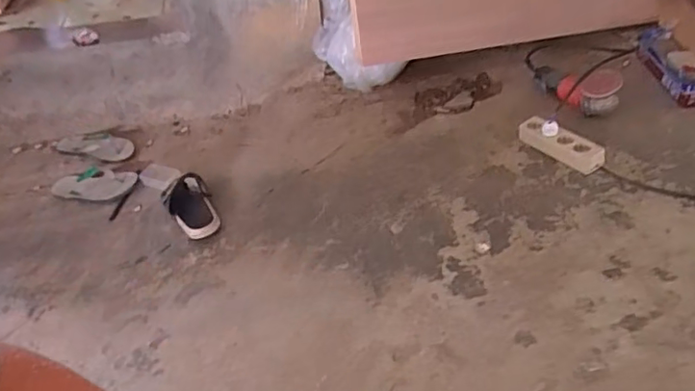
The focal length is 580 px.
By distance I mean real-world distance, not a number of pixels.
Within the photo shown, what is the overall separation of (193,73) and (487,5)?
2.768ft

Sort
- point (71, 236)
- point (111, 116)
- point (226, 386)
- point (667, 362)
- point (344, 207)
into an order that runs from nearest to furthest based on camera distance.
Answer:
point (667, 362), point (226, 386), point (344, 207), point (71, 236), point (111, 116)

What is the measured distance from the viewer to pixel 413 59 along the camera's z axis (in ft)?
5.168

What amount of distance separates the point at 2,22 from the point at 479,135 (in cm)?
152.8

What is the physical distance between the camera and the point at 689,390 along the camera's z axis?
0.879 m

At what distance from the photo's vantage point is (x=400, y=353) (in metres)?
1.033

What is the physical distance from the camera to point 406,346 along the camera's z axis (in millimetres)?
1043

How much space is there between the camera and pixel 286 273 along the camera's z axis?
1.248 meters

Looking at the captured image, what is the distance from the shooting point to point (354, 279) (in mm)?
1207

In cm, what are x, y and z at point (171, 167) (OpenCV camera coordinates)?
(-49.3, -8.0, 163.3)

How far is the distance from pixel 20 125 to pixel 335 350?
1258 millimetres

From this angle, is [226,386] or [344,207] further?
[344,207]

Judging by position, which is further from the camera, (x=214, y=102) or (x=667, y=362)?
(x=214, y=102)

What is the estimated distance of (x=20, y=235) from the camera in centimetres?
152.9

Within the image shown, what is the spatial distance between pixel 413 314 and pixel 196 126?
102.1 cm

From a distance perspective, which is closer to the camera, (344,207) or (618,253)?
(618,253)

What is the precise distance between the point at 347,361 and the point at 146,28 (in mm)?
1162

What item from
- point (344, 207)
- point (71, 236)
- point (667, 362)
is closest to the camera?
point (667, 362)

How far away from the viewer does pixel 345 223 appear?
4.359 ft

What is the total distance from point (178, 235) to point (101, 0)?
1.020 meters

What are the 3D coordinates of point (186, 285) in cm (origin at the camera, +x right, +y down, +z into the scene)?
(-35.8, 20.0, 129.1)

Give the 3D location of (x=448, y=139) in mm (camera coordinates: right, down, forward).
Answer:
(256, -143, 1480)

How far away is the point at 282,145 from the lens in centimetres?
161.0
